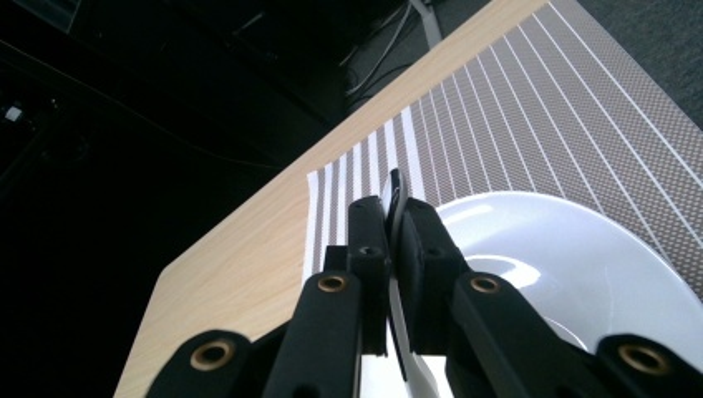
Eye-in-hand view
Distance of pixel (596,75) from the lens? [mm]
227 millimetres
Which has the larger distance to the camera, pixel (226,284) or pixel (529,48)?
Pixel (226,284)
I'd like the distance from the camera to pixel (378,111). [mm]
398 millimetres
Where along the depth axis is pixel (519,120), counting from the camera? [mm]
254 millimetres
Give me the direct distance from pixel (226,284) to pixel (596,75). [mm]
450 millimetres
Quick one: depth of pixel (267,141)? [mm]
1621 millimetres
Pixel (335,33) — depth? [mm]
2085 millimetres
